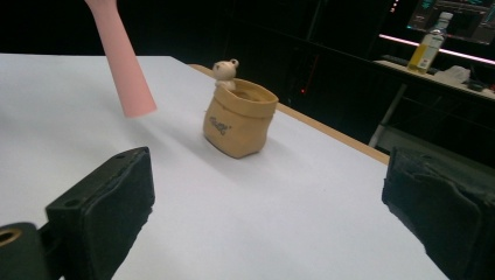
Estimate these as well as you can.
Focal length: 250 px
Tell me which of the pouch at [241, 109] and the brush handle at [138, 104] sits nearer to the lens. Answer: The brush handle.
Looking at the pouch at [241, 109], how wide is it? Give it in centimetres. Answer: Around 7.6 centimetres.
